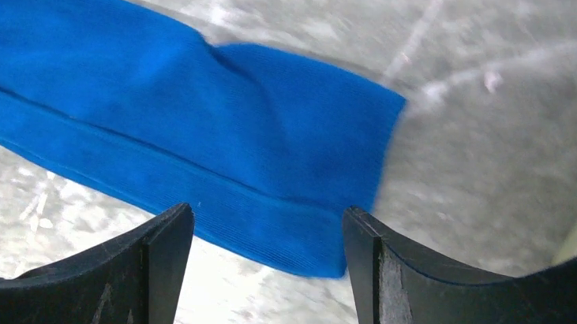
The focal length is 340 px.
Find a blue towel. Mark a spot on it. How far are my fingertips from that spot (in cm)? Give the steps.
Where the fingertips would meet: pixel (266, 214), depth ≈ 14.9 cm
Blue towel: pixel (235, 128), depth ≈ 21.6 cm
Ahead = object depth - fingertip depth = 21.6 - 14.9 = 6.7 cm
Right of the fingertips ≈ -2.2 cm
Down from the fingertips ≈ -4.5 cm
Straight-line distance = √(ahead² + right² + down²) = √(6.7² + (-2.2)² + (-4.5)²) = 8.4 cm
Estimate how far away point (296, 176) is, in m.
0.209
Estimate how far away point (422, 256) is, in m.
0.087
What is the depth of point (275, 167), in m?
0.212
